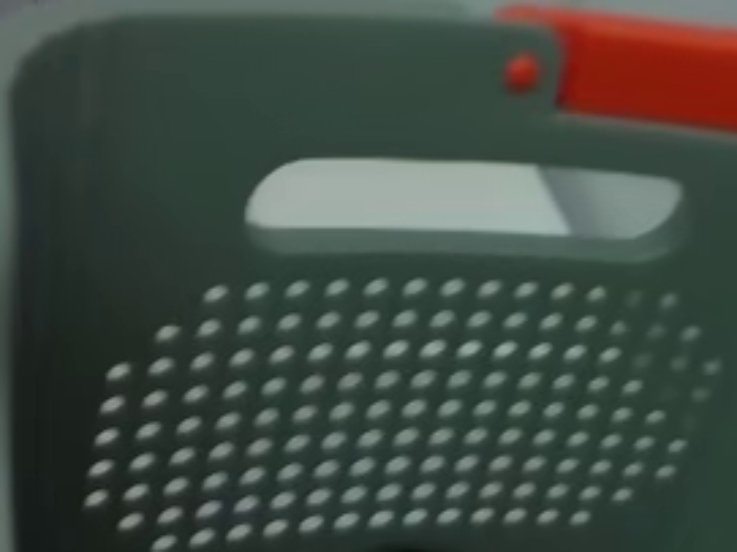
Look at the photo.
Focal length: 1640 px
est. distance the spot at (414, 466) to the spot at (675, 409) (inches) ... 3.0
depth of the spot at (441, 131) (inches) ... 14.9
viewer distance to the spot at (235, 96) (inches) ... 13.9
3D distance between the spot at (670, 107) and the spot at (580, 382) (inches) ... 3.3
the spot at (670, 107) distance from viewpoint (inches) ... 15.7
